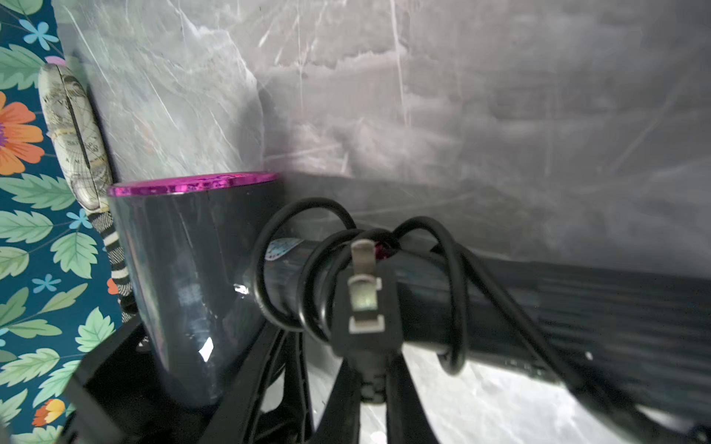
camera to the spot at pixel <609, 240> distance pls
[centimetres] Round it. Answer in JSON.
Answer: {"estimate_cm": 8}
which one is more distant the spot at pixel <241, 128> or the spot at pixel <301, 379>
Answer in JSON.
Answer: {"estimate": "spot at pixel <241, 128>"}
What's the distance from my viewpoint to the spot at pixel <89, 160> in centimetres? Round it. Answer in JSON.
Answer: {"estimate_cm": 28}
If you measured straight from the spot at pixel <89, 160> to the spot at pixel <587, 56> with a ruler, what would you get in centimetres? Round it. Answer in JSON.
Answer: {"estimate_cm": 44}
